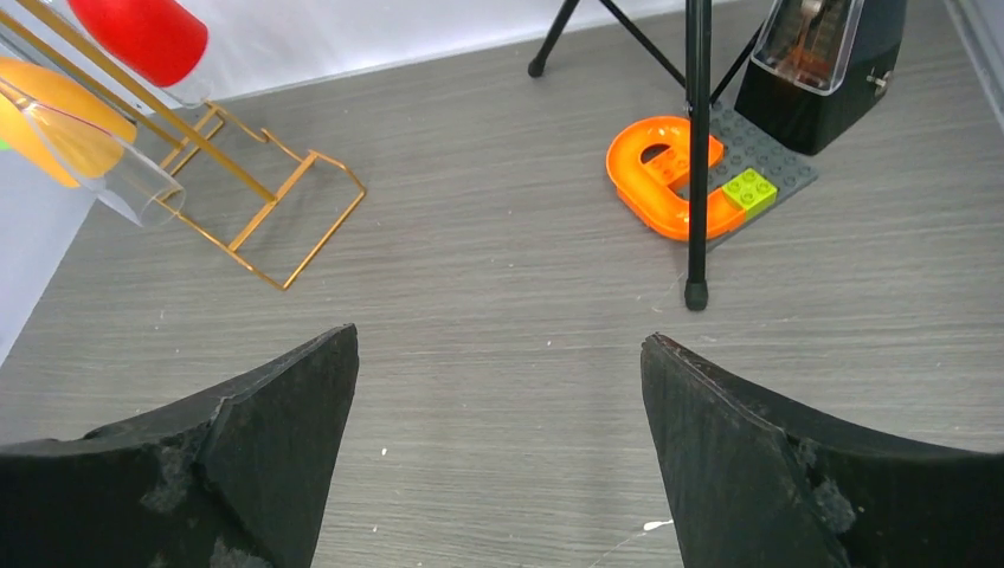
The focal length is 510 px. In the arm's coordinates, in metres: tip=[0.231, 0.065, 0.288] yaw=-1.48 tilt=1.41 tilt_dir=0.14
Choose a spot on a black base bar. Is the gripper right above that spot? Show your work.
Black base bar: pixel (695, 82)
Going straight down, the gripper lands at: (617, 485)
Gap right in the picture: about 0.096 m
Gap up in the picture: about 0.226 m
Picture right, in the arm's axes = (cos(yaw), sin(yaw)) = (cos(-1.48), sin(-1.48)) = (0.091, -0.996)
Picture up, in the arm's axes = (-sin(yaw), cos(yaw)) = (0.996, 0.091)
Move = gap right * picture right + gap up * picture up = 0.096 * (0.091, -0.996) + 0.226 * (0.996, 0.091) = (0.234, -0.075) m
Target = tip + move = (0.231, 0.065) + (0.234, -0.075) = (0.465, -0.010) m
Distance to move = sqrt(0.234^2 + (-0.075)^2) = 0.246 m
Lined up (within 0.02 m)? 0.246 >= 0.02, so no
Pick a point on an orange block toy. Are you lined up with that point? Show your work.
Orange block toy: pixel (650, 180)
Going straight down, the gripper lands at: (617, 485)
Gap right in the picture: about 0.061 m
Gap up in the picture: about 0.253 m
Picture right, in the arm's axes = (cos(yaw), sin(yaw)) = (cos(-1.48), sin(-1.48)) = (0.091, -0.996)
Picture up, in the arm's axes = (-sin(yaw), cos(yaw)) = (0.996, 0.091)
Move = gap right * picture right + gap up * picture up = 0.061 * (0.091, -0.996) + 0.253 * (0.996, 0.091) = (0.258, -0.038) m
Target = tip + move = (0.231, 0.065) + (0.258, -0.038) = (0.489, 0.027) m
Distance to move = sqrt(0.258^2 + (-0.038)^2) = 0.261 m
Lined up (within 0.02 m)? 0.261 >= 0.02, so no
